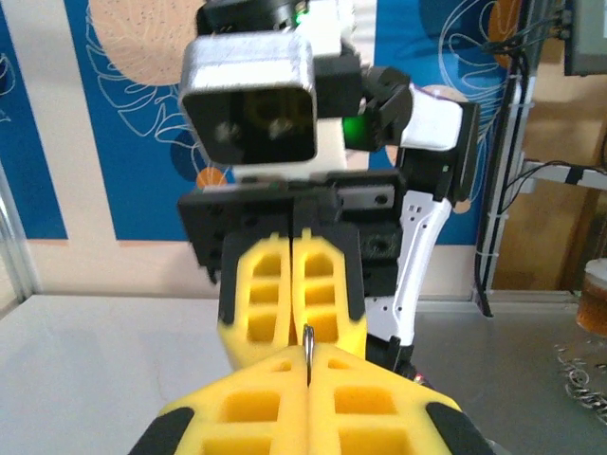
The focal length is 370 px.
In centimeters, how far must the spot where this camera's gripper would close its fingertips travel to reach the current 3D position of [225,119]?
8.2

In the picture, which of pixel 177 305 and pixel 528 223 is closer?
pixel 177 305

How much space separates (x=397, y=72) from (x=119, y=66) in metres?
0.595

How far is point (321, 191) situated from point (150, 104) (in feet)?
2.143

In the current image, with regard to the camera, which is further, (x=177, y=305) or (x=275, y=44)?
(x=177, y=305)

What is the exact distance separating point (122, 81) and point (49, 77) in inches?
5.58

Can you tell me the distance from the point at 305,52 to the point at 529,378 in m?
0.673

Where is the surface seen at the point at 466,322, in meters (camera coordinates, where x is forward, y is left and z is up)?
(0.734, -0.320, -0.190)

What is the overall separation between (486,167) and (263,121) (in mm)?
690

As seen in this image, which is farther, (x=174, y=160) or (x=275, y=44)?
(x=174, y=160)

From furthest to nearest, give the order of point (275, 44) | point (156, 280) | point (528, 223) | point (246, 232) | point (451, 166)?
point (528, 223) → point (156, 280) → point (451, 166) → point (246, 232) → point (275, 44)

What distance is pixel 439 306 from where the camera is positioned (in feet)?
2.566

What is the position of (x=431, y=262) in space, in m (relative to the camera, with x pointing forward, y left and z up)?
(0.781, -0.266, -0.074)

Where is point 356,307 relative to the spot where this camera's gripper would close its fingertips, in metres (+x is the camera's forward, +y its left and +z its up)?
(0.036, -0.017, 0.007)

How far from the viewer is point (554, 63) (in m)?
0.781

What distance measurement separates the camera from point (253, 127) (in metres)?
0.129

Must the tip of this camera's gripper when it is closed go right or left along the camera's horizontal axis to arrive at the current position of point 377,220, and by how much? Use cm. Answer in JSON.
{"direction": "right", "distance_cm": 3.3}

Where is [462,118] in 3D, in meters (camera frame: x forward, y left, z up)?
(0.443, -0.189, 0.129)

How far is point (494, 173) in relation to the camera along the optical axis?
68.3 cm

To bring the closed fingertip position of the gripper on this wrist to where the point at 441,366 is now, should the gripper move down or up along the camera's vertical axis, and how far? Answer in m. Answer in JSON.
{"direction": "down", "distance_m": 0.201}

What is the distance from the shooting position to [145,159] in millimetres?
745

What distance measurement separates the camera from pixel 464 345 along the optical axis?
67.4 cm

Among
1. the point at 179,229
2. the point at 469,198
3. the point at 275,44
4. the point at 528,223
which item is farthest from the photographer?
the point at 528,223

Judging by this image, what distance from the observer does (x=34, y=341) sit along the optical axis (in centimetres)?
70.2

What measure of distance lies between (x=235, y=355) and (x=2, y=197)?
907 millimetres

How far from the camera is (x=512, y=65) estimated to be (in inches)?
24.29

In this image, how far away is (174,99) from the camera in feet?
2.277
